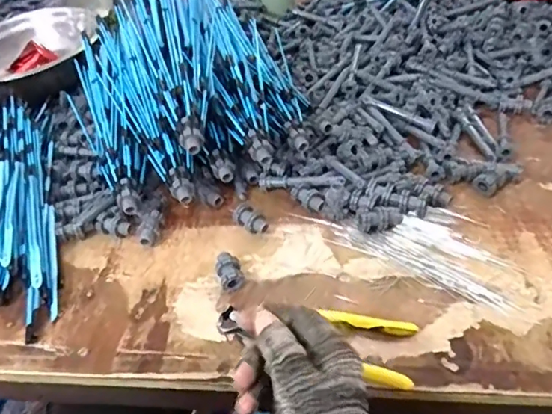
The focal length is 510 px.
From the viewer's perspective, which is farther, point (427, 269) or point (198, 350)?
point (427, 269)

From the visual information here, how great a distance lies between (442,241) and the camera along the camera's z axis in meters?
0.505

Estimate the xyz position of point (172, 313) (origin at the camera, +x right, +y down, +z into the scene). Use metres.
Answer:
(-0.095, 0.098, 0.469)

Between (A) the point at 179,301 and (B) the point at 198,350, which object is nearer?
(B) the point at 198,350

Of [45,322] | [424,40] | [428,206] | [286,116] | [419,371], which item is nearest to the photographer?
[419,371]

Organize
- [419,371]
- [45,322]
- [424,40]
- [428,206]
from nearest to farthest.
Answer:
[419,371]
[45,322]
[428,206]
[424,40]

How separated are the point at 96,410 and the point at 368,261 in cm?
29.5

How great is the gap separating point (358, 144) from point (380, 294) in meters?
0.199

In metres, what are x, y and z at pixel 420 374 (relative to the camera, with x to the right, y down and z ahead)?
(0.115, 0.133, 0.404)

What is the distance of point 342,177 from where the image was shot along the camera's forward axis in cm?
56.3

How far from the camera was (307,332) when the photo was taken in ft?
1.078

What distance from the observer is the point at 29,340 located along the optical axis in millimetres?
456

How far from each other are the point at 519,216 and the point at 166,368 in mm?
375

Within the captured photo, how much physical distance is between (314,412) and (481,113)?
0.523 meters

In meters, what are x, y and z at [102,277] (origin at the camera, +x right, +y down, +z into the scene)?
(-0.174, 0.071, 0.511)

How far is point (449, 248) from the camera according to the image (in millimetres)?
498

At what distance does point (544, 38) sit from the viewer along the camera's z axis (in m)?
0.735

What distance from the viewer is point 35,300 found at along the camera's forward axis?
18.77 inches

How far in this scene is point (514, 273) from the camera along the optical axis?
0.467 m

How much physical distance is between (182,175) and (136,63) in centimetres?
18.0

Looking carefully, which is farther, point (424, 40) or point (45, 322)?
point (424, 40)

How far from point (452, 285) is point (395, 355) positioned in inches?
3.69

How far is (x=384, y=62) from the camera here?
70.3cm
